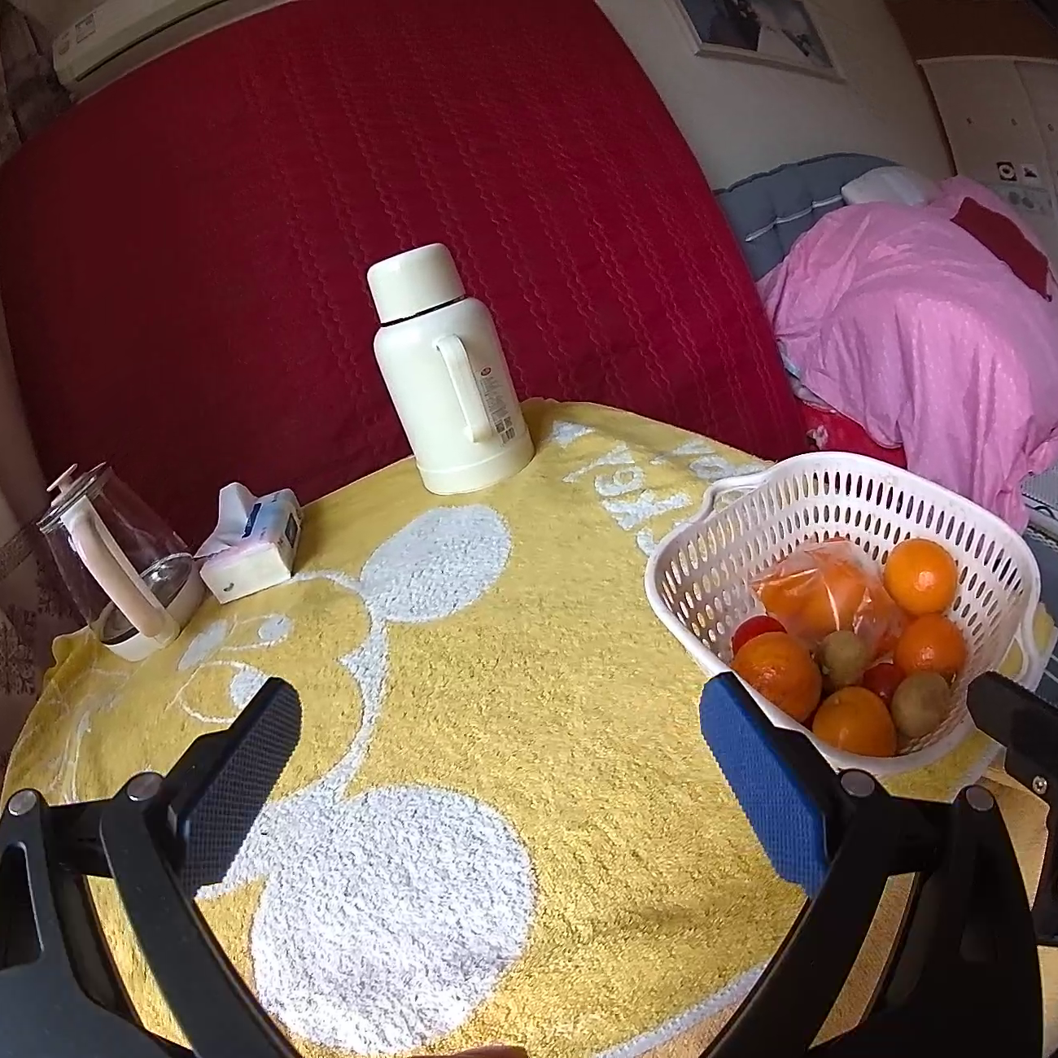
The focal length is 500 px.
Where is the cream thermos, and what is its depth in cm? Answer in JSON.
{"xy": [448, 375], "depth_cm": 43.9}
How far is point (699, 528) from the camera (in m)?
0.23
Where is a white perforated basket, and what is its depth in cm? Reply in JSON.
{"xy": [774, 522], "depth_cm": 24.8}
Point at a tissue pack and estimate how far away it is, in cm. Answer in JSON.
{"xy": [253, 546], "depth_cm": 44.2}
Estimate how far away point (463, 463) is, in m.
0.49
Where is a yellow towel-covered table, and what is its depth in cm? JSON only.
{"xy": [473, 652], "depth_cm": 30.7}
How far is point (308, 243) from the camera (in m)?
0.84
